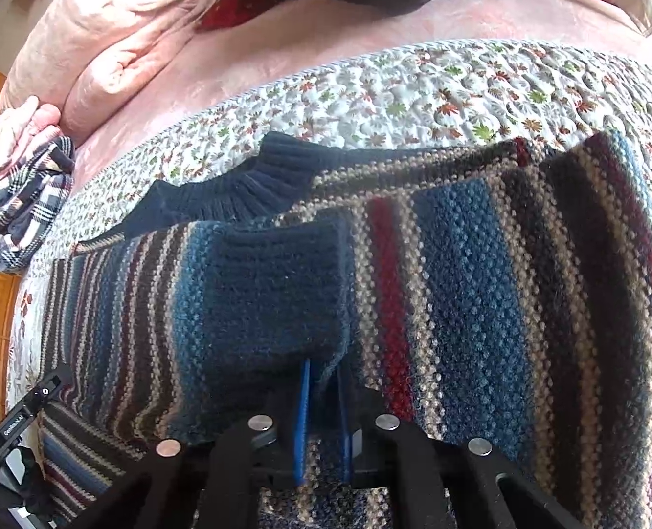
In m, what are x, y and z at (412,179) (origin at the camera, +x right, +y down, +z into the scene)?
(0.042, -0.042, 0.141)

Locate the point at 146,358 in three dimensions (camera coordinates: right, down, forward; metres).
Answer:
(-0.105, 0.053, 0.146)

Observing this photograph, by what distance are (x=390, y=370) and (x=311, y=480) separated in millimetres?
55

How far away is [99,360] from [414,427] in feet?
0.705

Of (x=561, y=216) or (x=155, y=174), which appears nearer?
(x=561, y=216)

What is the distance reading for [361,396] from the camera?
0.086 meters

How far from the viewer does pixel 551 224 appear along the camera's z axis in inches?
3.55

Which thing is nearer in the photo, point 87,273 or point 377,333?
point 377,333

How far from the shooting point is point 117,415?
14.6cm

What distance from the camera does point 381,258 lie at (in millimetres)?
121

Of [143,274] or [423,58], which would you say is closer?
[143,274]

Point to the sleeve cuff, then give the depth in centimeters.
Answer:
(275, 292), 12.7 centimeters

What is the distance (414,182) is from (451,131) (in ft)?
0.171

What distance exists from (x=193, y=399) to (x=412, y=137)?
0.616ft

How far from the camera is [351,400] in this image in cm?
8.4

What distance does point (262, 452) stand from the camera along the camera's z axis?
6.3cm

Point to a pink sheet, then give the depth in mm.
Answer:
(245, 67), 307 mm

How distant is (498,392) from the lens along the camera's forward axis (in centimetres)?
8.6

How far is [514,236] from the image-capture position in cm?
9.9
